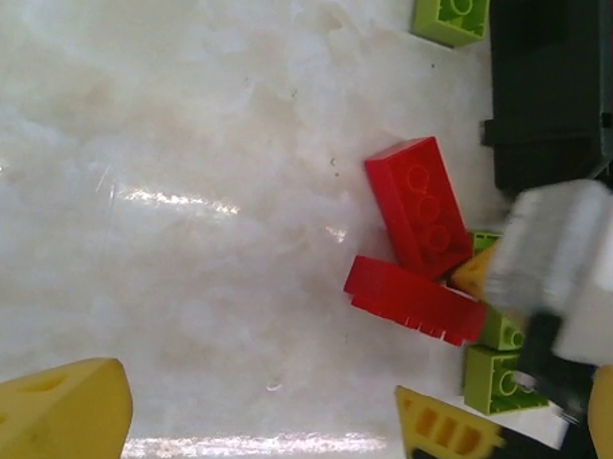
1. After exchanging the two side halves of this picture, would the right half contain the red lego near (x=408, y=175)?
no
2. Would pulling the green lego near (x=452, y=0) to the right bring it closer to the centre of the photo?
no
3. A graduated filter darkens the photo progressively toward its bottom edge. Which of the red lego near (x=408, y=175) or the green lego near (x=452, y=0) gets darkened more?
the red lego
